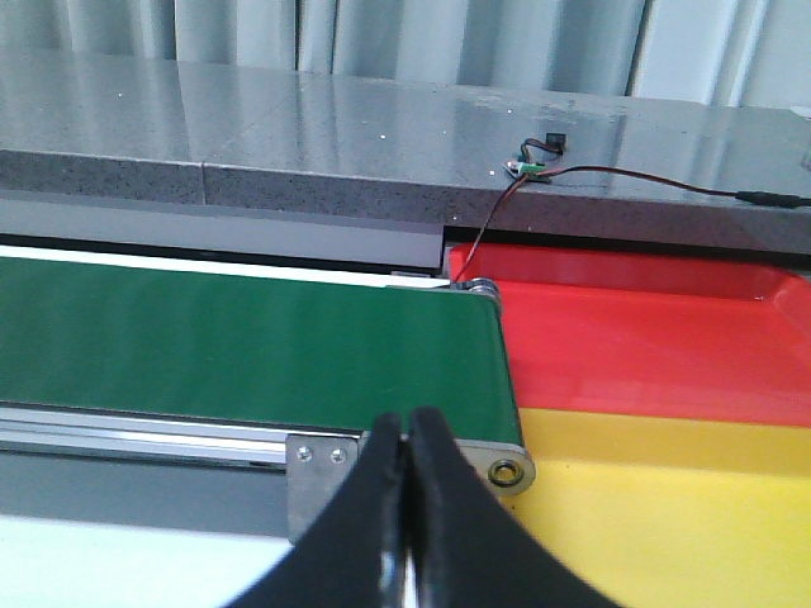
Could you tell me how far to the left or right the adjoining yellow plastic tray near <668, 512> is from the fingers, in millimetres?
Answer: 142 millimetres right.
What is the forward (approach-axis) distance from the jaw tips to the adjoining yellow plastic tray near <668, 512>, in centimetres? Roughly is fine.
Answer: 18 centimetres.
